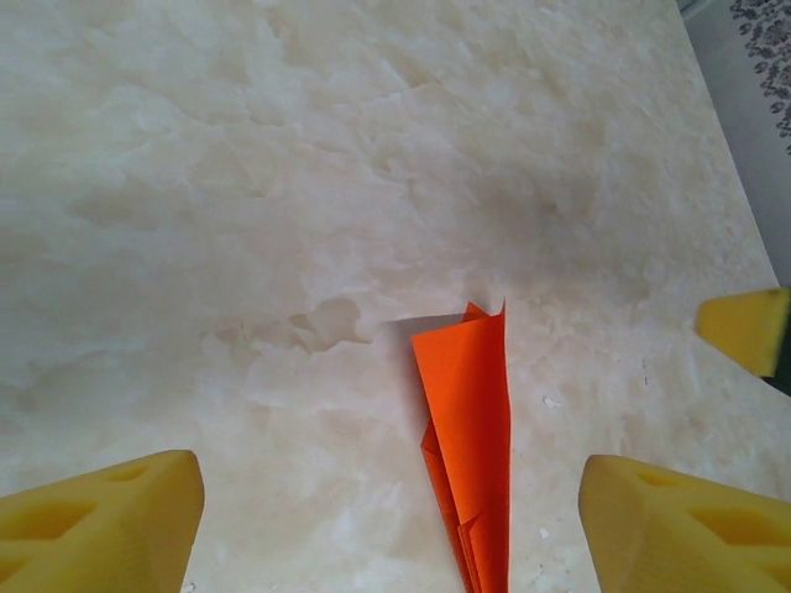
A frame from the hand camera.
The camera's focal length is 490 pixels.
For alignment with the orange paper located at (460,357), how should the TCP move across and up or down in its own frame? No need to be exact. The gripper should go 2 in right and 3 in down.
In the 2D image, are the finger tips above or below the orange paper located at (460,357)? In the 2D image, the finger tips are below the orange paper located at (460,357).
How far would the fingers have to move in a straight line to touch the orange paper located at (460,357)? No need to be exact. Distance is 7 in.
